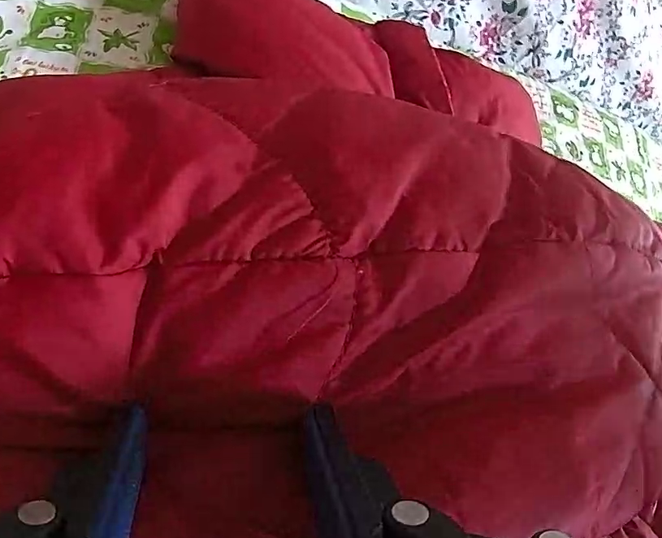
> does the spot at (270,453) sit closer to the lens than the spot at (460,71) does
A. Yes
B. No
A.
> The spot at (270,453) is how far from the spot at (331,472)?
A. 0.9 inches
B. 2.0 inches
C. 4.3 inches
A.
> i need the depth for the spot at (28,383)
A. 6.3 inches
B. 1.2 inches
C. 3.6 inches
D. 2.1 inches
C.
